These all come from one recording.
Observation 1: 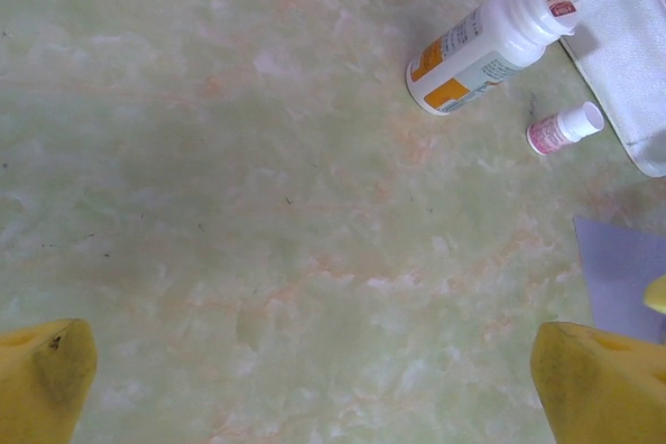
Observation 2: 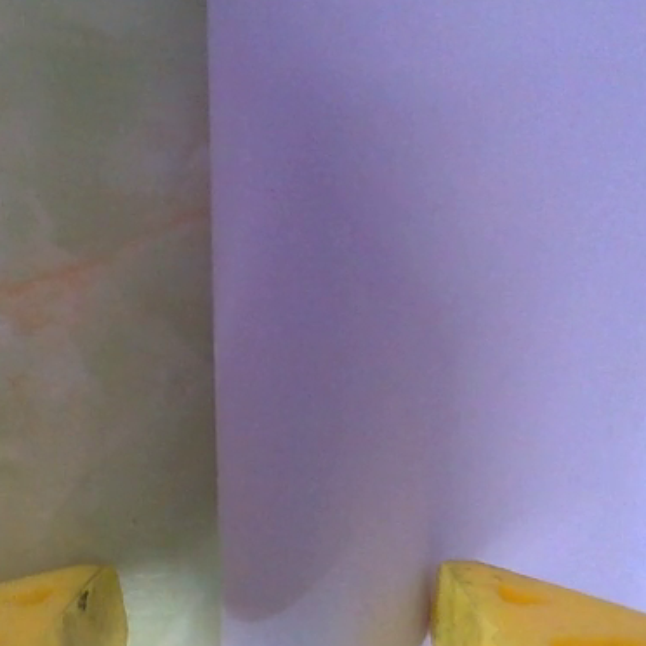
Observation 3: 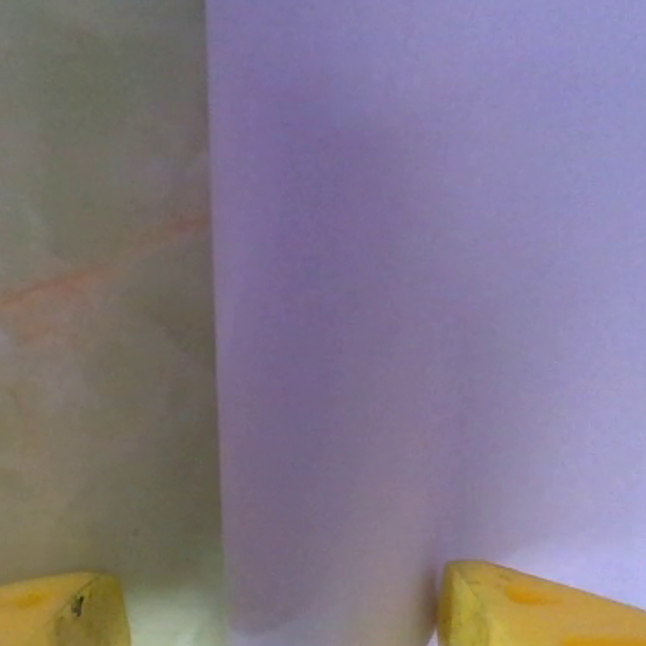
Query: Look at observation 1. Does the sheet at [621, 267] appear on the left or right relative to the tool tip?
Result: right
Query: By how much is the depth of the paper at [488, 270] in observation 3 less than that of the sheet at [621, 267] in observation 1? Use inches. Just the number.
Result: 11.7
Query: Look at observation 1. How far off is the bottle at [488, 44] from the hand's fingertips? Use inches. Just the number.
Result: 9.2
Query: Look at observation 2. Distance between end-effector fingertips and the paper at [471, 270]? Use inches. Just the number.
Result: 1.9
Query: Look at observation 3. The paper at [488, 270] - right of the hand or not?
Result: Yes.
